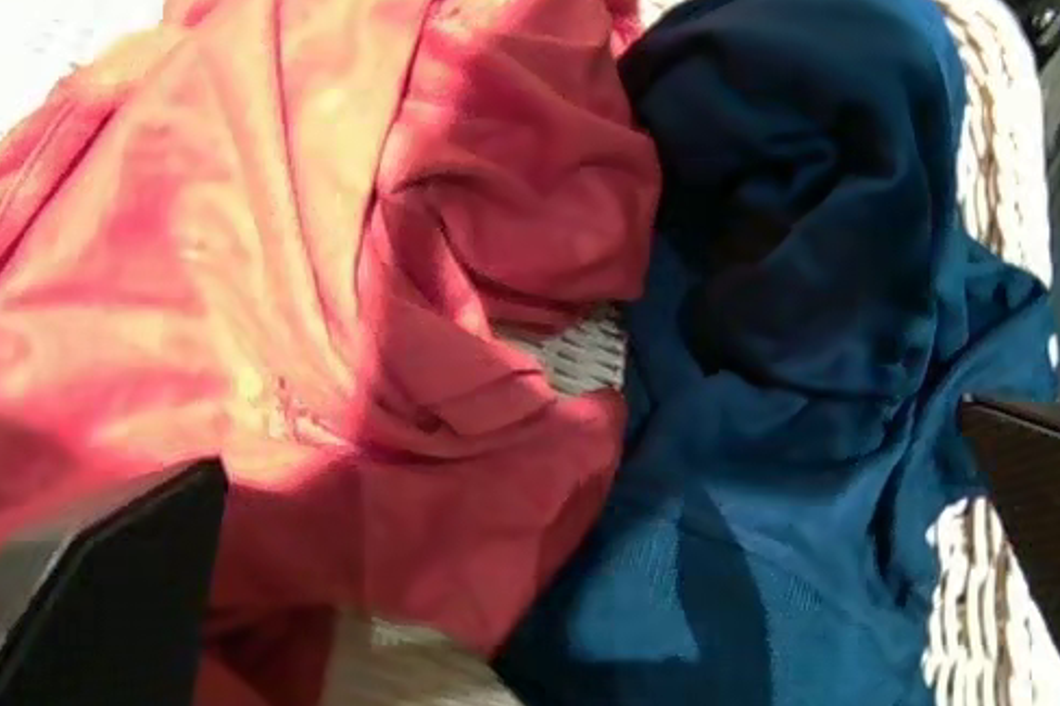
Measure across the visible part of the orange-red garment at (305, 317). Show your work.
Real size ≈ 15.8 cm
Edge pixels: (6, 141), (603, 493)
Size in the image = sqrt((603 - 6)^2 + (493 - 141)^2) = 693 px
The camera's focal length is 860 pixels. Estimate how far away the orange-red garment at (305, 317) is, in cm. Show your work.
Distance = focal length * real size / size in the image = 860 * 15.8 / 693 = 19.6 cm
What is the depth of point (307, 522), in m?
0.189
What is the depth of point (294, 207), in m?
0.191
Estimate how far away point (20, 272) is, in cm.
17.9
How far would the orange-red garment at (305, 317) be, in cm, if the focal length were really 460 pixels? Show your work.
Distance = focal length * real size / size in the image = 460 * 15.8 / 693 = 10.5 cm
